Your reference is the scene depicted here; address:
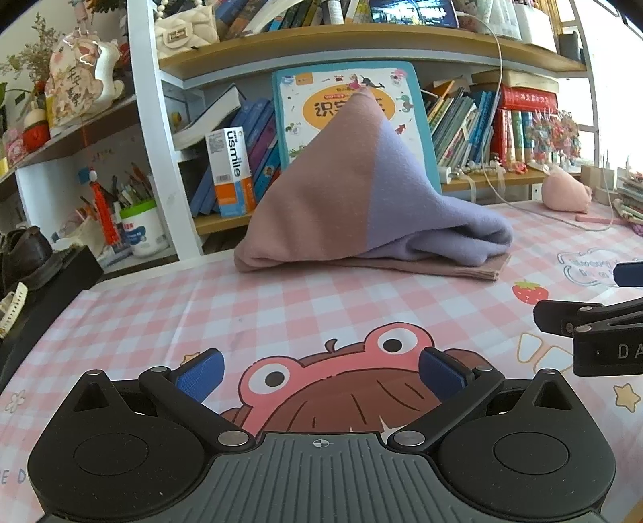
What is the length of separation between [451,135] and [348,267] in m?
0.384

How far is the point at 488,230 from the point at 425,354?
0.212m

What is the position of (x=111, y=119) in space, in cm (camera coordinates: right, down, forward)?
(-42.0, -31.4, 42.9)

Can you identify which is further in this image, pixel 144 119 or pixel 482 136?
pixel 482 136

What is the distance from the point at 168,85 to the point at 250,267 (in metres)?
0.358

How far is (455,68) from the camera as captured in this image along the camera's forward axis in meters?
0.532

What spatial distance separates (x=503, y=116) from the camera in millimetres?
475

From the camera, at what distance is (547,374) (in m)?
0.075

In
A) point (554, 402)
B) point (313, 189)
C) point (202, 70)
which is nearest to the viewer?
point (554, 402)

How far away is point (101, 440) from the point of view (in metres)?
0.048

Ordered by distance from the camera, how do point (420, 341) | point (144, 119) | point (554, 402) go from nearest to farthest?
point (554, 402) < point (420, 341) < point (144, 119)

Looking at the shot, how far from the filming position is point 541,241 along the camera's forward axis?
1.028 ft

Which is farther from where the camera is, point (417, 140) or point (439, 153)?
point (439, 153)

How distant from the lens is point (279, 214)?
30.6cm

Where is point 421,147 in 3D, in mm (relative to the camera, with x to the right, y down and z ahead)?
(157, -203, 424)

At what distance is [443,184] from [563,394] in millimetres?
467

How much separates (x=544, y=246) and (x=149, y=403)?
1.339ft

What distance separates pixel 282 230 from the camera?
0.305m

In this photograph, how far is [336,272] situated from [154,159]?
322mm

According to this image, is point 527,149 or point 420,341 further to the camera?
point 527,149

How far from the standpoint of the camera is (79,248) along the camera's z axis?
1.425 feet

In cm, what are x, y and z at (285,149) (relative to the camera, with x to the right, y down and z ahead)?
(-5.6, -19.4, 42.6)

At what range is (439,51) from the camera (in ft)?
1.468
